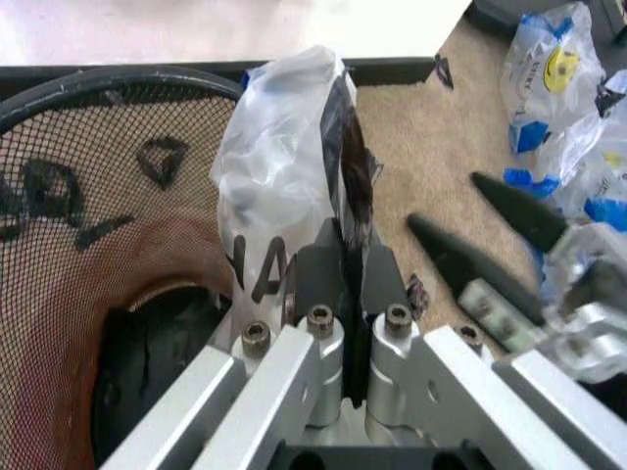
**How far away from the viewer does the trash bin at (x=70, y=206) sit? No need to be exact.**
380 millimetres, roughly.

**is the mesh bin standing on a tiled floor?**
No, the floor that shows is tan carpet.

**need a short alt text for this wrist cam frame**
A robot gripper holds a crumpled clear plastic bag beside a black mesh bin.

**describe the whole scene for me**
A gripper with dark fingers is pinching a crumpled clear plastic bag with black pieces on it, next to a black mesh bin on the left. A second gripper with dark pointed fingers comes in from the right over tan carpet. More clear bags with blue patches lie at the upper right, one with a yellow smiley face.

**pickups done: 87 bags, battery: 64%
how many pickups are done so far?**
87 bags

